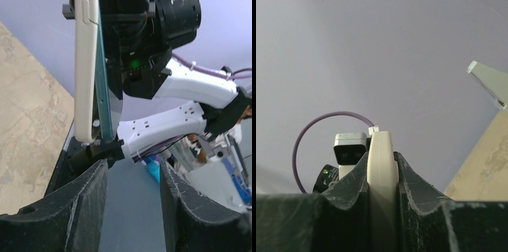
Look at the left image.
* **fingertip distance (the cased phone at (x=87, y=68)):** 67 millimetres
